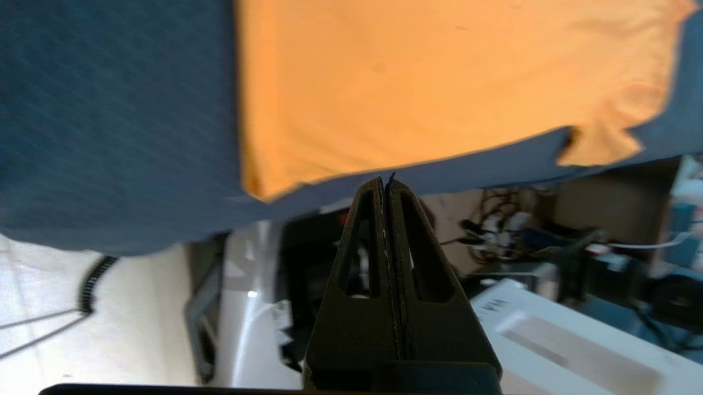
In camera coordinates, the point at x=173, y=205 has a depth of 19.6 centimeters.
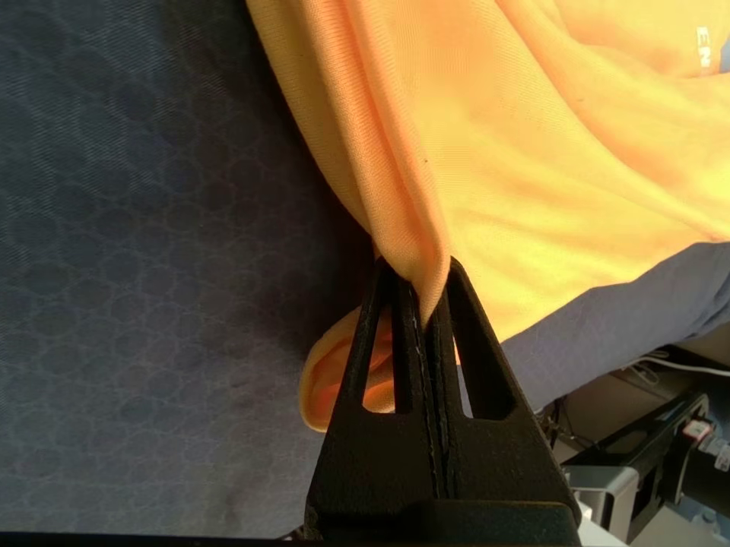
In camera coordinates, the point at x=30, y=330 has a depth of 8.7 centimeters.
